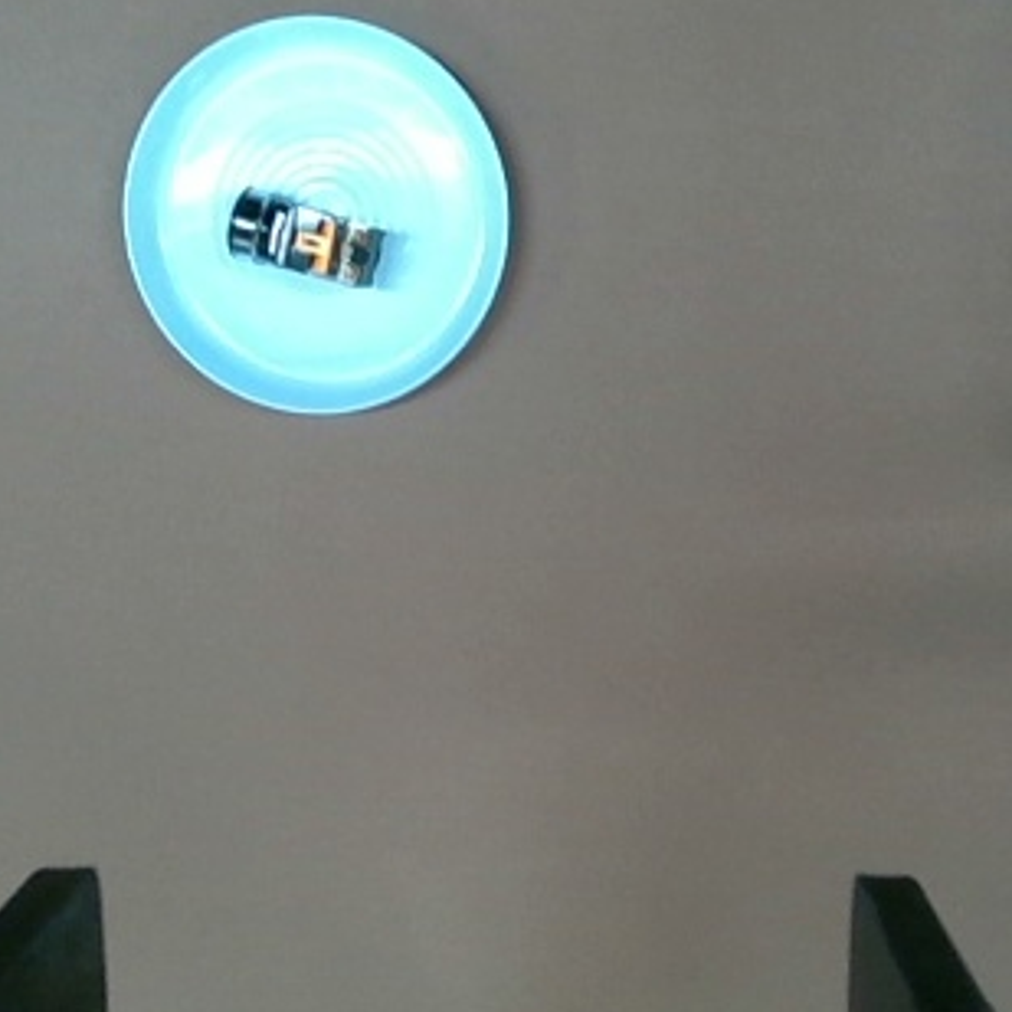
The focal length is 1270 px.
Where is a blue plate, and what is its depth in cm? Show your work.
Location: (325, 109)
Edges: (317, 18), (317, 411)
Span in pixels = 411 - 18 = 393 px
Real span ≈ 18.3 cm
Distance from the camera = focal length · real span / span in pixels = 1270 · 18.3 / 393 = 59.1 cm
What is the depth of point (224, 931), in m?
0.680
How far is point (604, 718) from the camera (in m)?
0.646
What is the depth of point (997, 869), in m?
0.646
